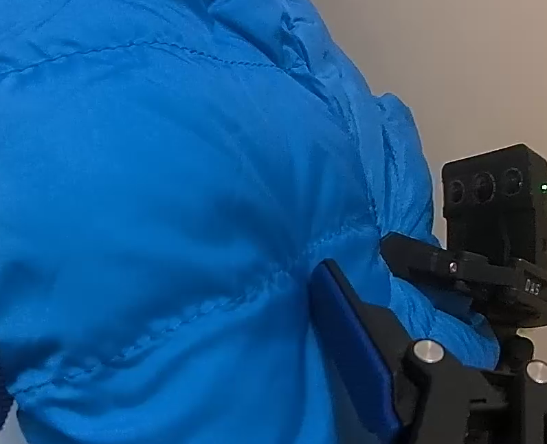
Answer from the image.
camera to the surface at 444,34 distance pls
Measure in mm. 1176 millimetres
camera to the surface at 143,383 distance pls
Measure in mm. 89 millimetres
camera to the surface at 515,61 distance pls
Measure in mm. 1072 millimetres
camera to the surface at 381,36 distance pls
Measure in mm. 1283 millimetres
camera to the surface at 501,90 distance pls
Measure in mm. 1112 millimetres
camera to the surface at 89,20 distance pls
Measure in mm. 105 millimetres
